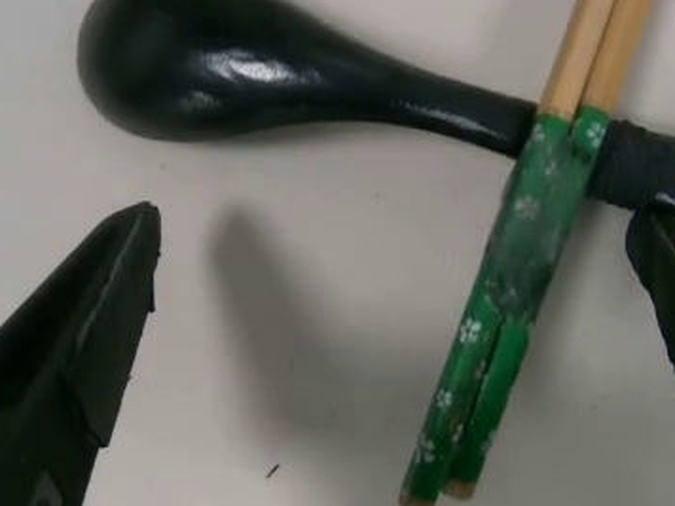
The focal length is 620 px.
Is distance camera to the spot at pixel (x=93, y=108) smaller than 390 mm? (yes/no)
Yes
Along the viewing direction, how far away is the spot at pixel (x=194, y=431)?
163 mm
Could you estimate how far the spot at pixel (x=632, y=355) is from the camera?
153 mm
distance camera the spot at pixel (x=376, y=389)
159 mm
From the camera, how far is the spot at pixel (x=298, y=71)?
137 mm
